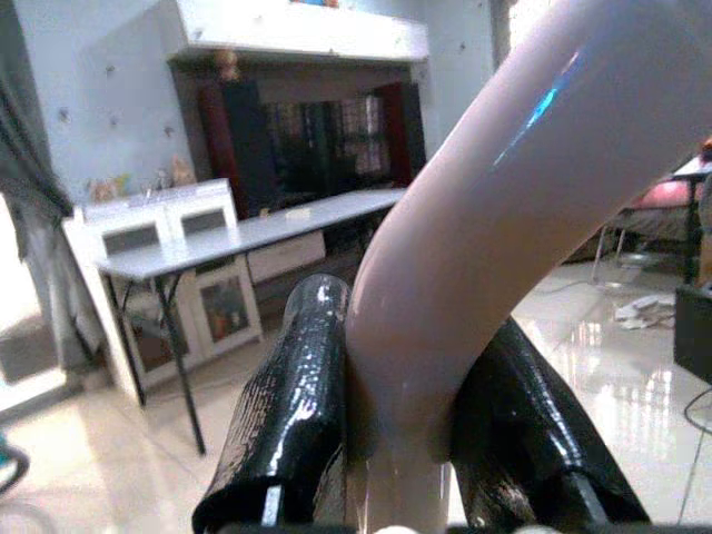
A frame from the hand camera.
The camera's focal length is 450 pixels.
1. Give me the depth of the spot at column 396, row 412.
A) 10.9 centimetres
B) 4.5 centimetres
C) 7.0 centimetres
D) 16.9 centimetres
C) 7.0 centimetres
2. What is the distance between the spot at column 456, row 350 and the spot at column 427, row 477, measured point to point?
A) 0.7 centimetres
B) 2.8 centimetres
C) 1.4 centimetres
B) 2.8 centimetres
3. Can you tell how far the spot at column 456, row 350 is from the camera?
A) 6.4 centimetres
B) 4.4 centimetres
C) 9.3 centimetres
A) 6.4 centimetres
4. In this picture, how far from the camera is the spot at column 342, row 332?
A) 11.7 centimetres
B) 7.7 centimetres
B) 7.7 centimetres
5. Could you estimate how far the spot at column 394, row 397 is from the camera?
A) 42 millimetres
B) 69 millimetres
B) 69 millimetres
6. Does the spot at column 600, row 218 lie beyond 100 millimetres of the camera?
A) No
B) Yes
A) No
